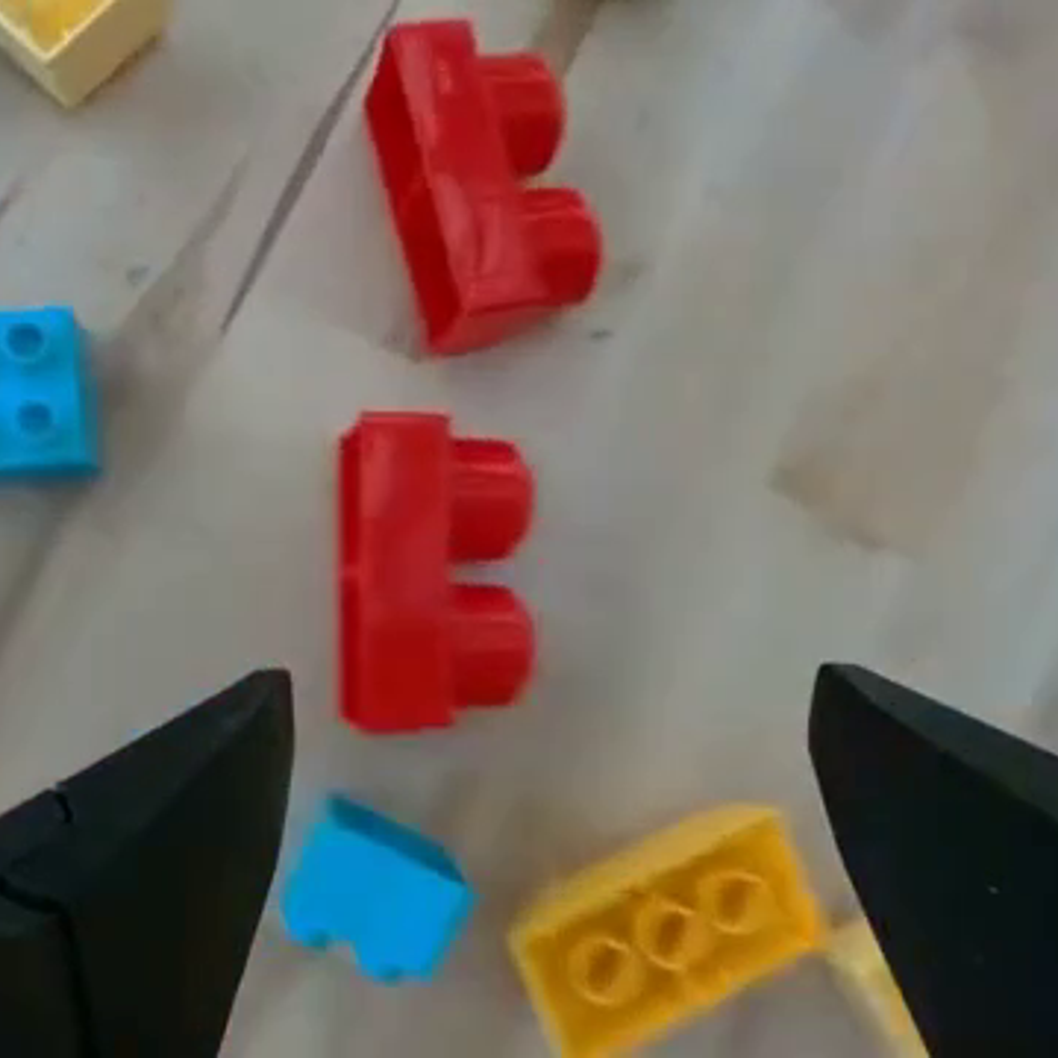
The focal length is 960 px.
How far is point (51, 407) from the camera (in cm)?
18.8
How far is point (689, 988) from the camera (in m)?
0.203
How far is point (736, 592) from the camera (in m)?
0.232
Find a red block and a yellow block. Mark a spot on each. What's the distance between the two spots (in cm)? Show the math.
Red block: at (430, 574), depth ≈ 18.9 cm
Yellow block: at (668, 924), depth ≈ 20.6 cm
Offset in the image plane ≈ 9.2 cm
Depth offset = 20.6 − 18.9 = 1.7 cm
Distance = √(offset in the image plane² + depth offset²) = √(9.2² + 1.7²) = 9.4 cm
